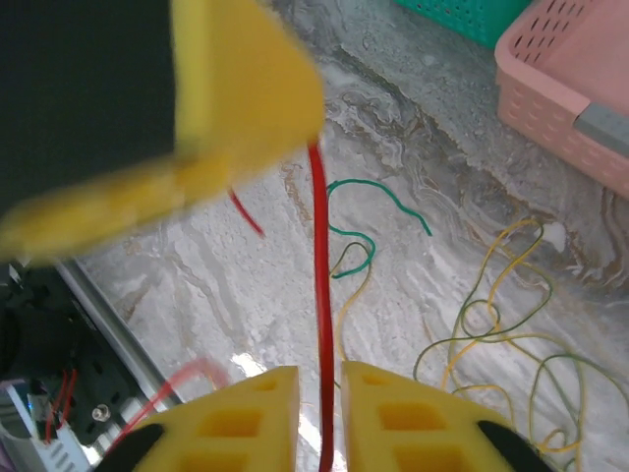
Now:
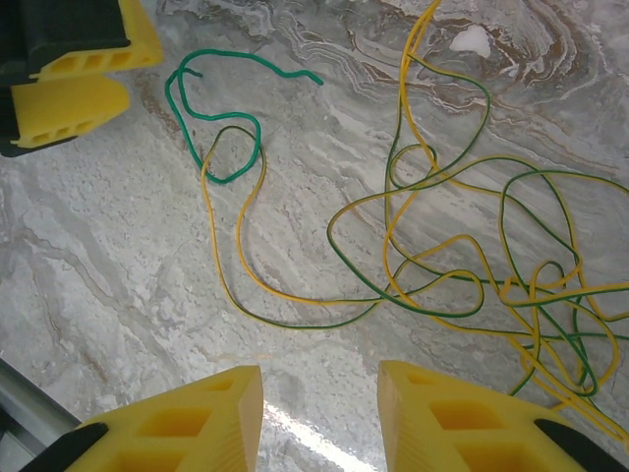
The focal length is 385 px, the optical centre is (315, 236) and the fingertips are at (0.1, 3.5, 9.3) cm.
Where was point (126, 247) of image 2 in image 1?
[249, 296]
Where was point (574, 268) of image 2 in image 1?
[574, 443]
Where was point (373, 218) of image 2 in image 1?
[440, 344]
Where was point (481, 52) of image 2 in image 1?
[556, 246]
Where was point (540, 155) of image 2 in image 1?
[576, 343]
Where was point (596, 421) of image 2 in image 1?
out of view
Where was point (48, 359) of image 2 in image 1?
[175, 358]
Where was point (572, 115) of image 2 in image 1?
[610, 321]
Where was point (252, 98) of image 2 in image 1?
[371, 216]
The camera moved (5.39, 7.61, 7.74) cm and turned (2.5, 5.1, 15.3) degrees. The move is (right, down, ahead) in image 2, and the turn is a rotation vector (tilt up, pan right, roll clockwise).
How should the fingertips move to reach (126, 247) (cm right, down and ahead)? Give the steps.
In image 1: (249, 296)
Lens distortion: small
Without the rotation = (249, 296) rotated by (-2.5, -5.1, -15.3) degrees = (234, 335)
Shift in x = 234 - 126 = 108 px
Pixels from centre = 234 - 315 = -81 px
Depth = (focal length * move right - pixels from centre * move ahead) / shift = (385 * 5.39 - (-81) * 7.74) / 108 = (2075.15 - (-626.94)) / 108 = 2702.09 / 108 = 25.0 cm
Right of the camera ≈ -12.5 cm
Down from the camera ≈ 0.7 cm
Offset = (right, down, depth) - fingertips = (-12.5, 0.7, 25.0) - (0.1, 3.5, 9.3) = (-12.6, -2.8, 15.7) cm
Between the fingers? no
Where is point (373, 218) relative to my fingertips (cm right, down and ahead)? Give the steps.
In image 1: (440, 344)
Lens distortion: small
Without the rotation = (440, 344) rotated by (-2.5, -5.1, -15.3) degrees = (430, 327)
Shift in y = 327 - 218 = 109 px
Pixels from centre = 327 - 236 = 91 px
Depth = (focal length * move down - pixels from centre * move ahead) / shift = (385 * 7.61 - 91 * 7.74) / 109 = (2929.85 - 704.34) / 109 = 2225.51 / 109 = 20.4 cm
Right of the camera = (x - centre x) * depth / focal length = (373 - 315) * 20.4 / 385 = 3.1 cm
Down from the camera = (y - centre y) * depth / focal length = (218 - 236) * 20.4 / 385 = -1.0 cm
Offset = (right, down, depth) - fingertips = (3.1, -1.0, 20.4) - (0.1, 3.5, 9.3) = (3.0, -4.5, 11.1) cm
Between the fingers? no
